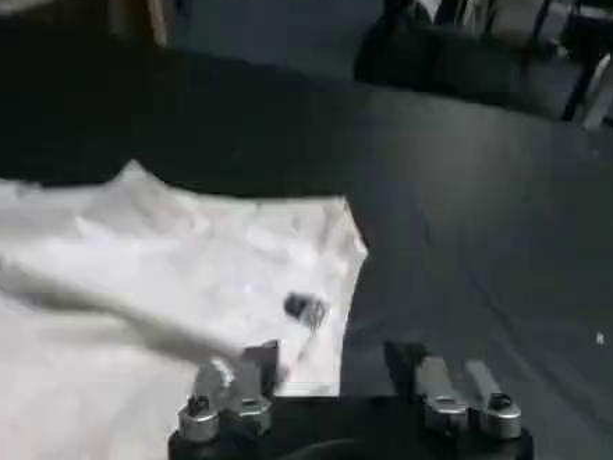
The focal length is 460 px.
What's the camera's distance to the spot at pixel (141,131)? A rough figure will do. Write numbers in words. Forty-six centimetres
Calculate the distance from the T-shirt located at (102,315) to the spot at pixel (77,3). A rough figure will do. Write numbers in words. One hundred nine centimetres
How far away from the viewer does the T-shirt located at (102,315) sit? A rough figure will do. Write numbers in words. Twenty-six centimetres
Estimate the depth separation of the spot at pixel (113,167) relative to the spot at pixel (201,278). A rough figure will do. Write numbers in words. Eleven centimetres
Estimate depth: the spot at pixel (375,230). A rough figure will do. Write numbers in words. Thirty-seven centimetres
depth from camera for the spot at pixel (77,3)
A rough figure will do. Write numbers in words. One hundred eight centimetres
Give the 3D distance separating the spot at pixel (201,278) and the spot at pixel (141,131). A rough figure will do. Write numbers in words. Twenty-three centimetres
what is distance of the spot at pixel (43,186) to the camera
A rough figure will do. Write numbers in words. Thirty-eight centimetres
